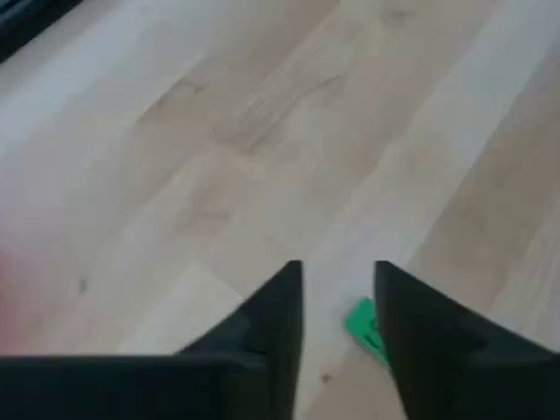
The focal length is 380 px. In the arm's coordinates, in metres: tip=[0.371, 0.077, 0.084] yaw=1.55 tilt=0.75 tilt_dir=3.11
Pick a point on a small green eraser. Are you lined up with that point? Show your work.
Small green eraser: at (362, 326)
Where the gripper would land, going straight down: (325, 320)
Error right in the image ≈ 0.017 m
Error up in the image ≈ -0.003 m
Image right, in the arm's axes = (cos(yaw), sin(yaw)) = (cos(1.55), sin(1.55)) = (0.021, 1.000)
Image up, in the arm's axes = (-sin(yaw), cos(yaw)) = (-1.000, 0.021)
Move = error right × image right + error up × image up = 0.017 × (0.021, 1.000) + (-0.003) × (-1.000, 0.021) = (0.003, 0.017) m
Goal = tip + move = (0.371, 0.077) + (0.003, 0.017) = (0.374, 0.094) m
Distance to move = √(0.003² + 0.017²) = 0.017 m
Lined up (within 0.02 m)? 0.017 < 0.02, so yes
